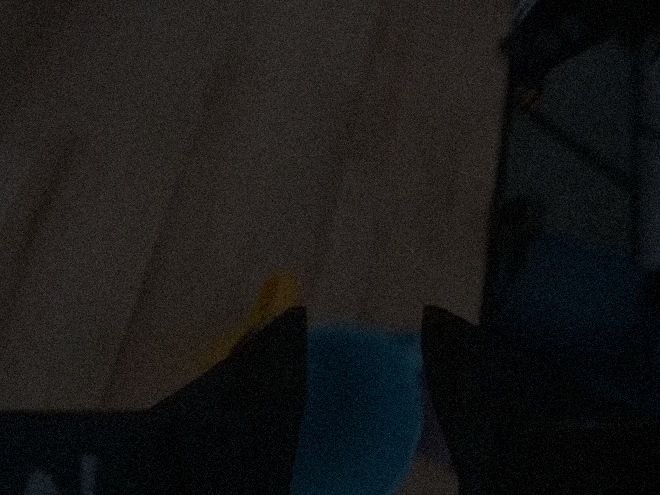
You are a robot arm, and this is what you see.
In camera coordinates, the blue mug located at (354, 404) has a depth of 22.9 centimeters.
